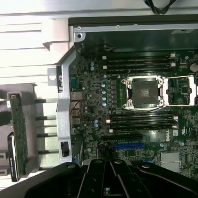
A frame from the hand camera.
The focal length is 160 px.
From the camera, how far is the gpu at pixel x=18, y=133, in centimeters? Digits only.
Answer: 30.8
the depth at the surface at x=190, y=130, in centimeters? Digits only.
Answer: 36.9
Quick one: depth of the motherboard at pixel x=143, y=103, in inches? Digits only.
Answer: 14.2
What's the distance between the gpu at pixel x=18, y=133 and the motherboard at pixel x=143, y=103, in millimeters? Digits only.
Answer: 264
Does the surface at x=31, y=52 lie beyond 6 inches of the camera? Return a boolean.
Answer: True
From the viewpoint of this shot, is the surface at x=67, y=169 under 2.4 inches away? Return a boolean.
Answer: False
